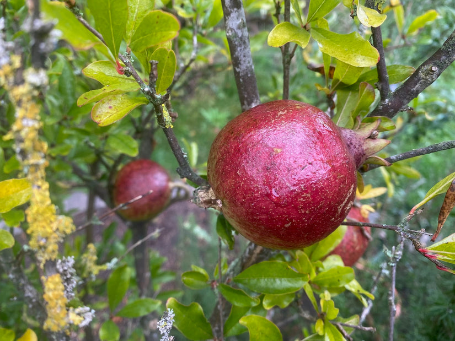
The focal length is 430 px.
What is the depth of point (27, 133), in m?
0.299
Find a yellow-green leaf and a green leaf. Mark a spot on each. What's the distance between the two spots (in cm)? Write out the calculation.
Yellow-green leaf: at (346, 47), depth: about 22.5 cm
Green leaf: at (271, 278), depth: about 27.2 cm
Gap in the image plane: about 13.7 cm
Depth gap = 27.2 - 22.5 = 4.7 cm
Total distance = sqrt(gap in the image plane^2 + depth gap^2) = sqrt(13.7^2 + 4.7^2) = 14.5 cm
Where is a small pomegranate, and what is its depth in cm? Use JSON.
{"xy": [287, 172], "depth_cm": 21.2}
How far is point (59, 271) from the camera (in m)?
0.309
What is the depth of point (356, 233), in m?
0.345
